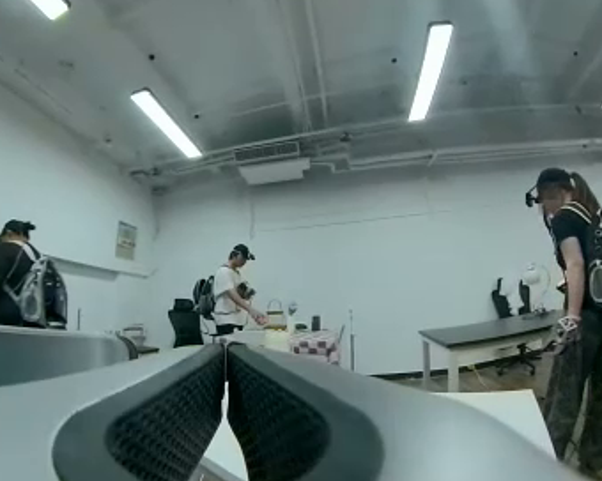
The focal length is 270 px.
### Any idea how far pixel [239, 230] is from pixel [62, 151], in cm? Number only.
263.7

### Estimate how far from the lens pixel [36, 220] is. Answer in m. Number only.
1.862

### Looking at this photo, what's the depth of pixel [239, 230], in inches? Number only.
151.2

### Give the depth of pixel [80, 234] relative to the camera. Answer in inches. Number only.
96.7

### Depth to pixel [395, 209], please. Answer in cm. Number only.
366.3

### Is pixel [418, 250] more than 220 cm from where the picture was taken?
Yes

